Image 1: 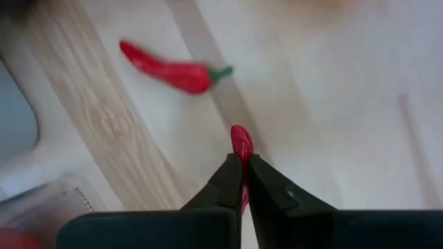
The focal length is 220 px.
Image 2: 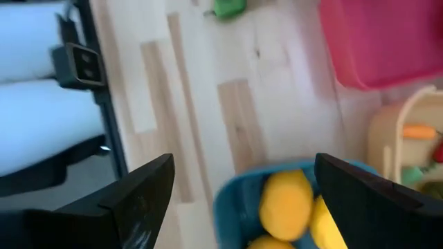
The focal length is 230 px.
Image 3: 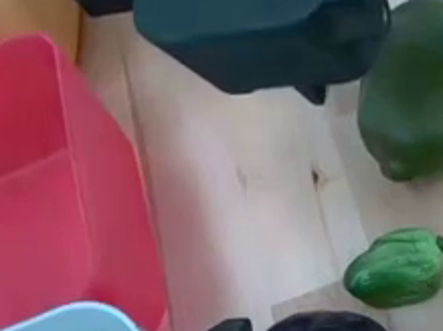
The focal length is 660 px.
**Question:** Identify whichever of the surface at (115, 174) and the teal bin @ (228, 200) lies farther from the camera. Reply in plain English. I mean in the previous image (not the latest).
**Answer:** The surface at (115, 174) sits farther back.

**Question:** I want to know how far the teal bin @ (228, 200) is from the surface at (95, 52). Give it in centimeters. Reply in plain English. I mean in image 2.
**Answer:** I'd say 24.1 cm.

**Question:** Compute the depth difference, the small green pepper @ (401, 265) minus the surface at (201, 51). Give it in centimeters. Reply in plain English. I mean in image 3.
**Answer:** About 8.0 cm.

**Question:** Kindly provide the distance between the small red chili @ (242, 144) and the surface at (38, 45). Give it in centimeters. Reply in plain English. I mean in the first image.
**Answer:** Estimated: 13.4 cm.

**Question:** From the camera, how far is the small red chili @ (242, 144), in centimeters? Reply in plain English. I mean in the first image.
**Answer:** The camera is 11.9 cm from the small red chili @ (242, 144).

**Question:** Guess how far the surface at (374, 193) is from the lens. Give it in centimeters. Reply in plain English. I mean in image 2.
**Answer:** Around 7.0 cm.

